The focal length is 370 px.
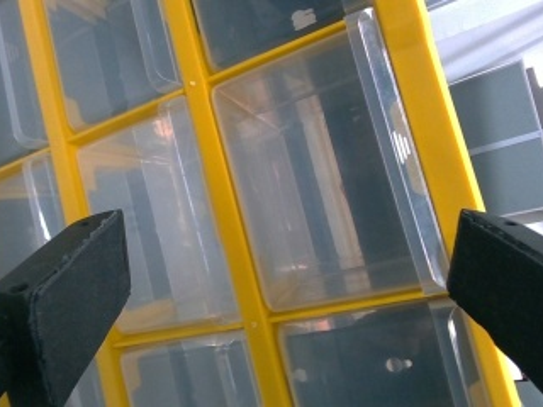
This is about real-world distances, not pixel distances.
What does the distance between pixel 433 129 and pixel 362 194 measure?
0.038m

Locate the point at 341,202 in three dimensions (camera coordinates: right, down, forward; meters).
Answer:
(0.031, 0.000, 0.164)

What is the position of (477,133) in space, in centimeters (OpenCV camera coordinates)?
(102.0, -35.0, 185.9)

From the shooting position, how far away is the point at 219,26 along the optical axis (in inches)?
7.13

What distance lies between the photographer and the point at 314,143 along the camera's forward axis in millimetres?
168

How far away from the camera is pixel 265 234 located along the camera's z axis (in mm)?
175

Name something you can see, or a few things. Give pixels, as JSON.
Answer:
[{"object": "clear drawer", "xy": [323, 170]}]

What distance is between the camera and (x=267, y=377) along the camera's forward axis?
0.565ft

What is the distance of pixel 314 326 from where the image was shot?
170mm

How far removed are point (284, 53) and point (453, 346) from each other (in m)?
0.142

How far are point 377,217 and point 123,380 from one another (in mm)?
164

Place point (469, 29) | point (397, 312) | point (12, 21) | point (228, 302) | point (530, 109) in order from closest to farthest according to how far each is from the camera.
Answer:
point (397, 312) < point (228, 302) < point (12, 21) < point (469, 29) < point (530, 109)

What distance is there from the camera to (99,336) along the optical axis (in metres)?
0.079

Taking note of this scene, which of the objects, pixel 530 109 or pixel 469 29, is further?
pixel 530 109

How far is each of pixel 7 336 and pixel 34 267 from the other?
0.013 meters

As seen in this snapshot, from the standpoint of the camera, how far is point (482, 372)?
0.461 feet

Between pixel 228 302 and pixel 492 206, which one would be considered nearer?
pixel 228 302

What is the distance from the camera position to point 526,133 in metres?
1.804
